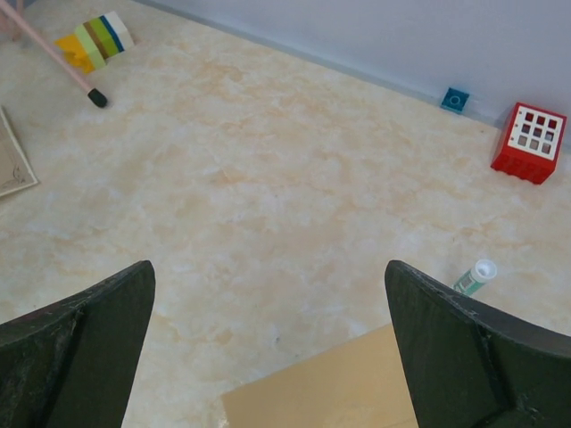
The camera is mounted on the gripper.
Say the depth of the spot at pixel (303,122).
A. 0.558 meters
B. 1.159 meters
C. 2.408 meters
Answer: A. 0.558 meters
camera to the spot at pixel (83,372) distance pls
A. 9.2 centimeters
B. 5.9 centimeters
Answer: A. 9.2 centimeters
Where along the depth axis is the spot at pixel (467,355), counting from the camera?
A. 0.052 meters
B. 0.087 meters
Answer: B. 0.087 meters
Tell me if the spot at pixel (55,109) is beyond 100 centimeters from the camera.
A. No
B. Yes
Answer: A. No
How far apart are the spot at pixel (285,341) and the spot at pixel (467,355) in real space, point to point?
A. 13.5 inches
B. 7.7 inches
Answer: A. 13.5 inches
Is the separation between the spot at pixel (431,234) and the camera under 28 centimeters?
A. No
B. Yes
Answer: A. No
